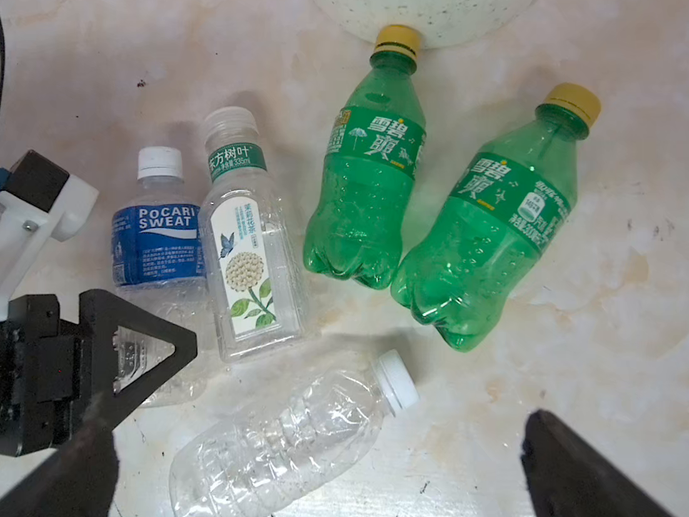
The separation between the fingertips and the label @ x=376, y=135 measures 18.3 centimetres.
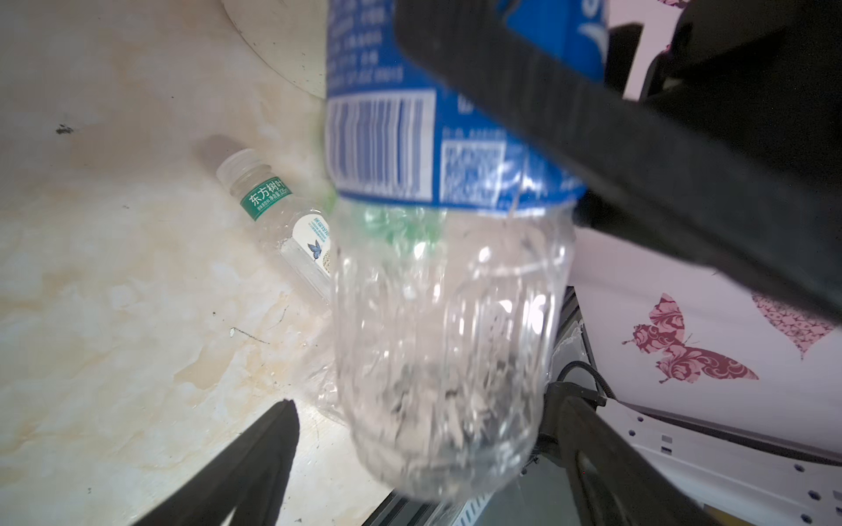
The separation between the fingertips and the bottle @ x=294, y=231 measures 20.1 centimetres.
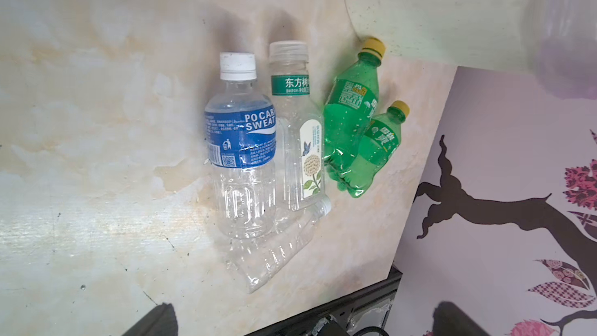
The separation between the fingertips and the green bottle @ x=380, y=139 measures 32.4 centimetres.
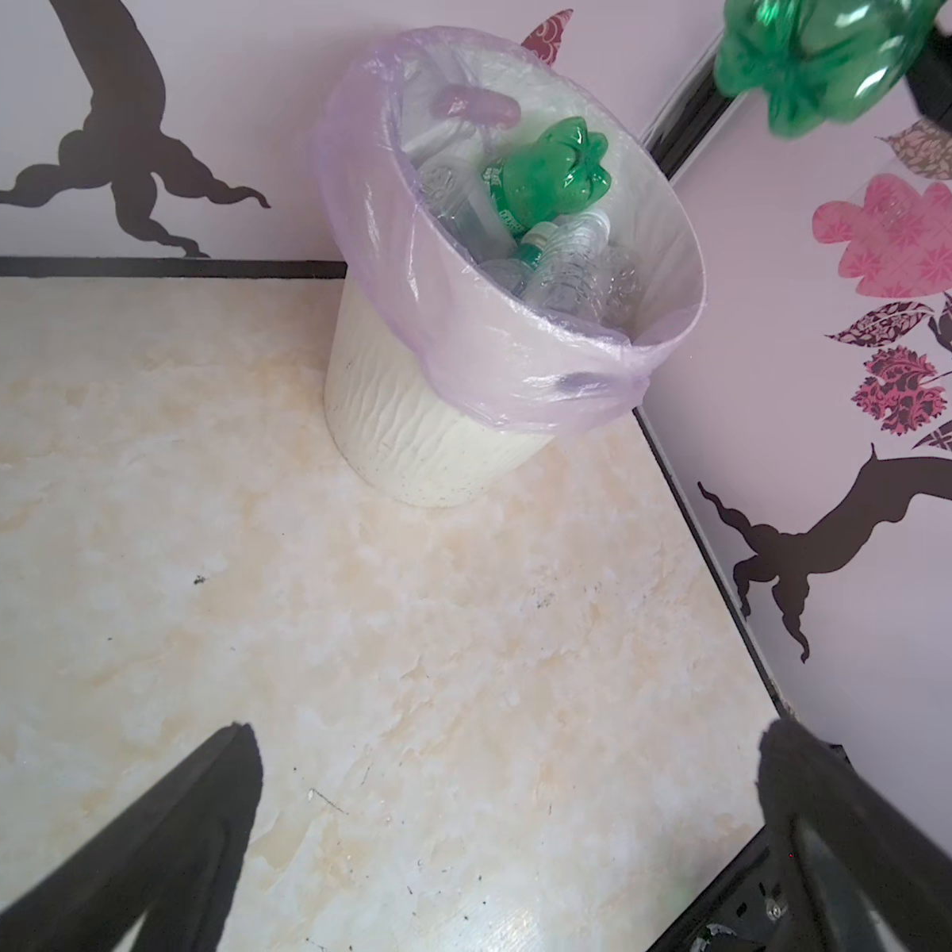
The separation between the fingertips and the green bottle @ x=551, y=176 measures 40.5 centimetres.
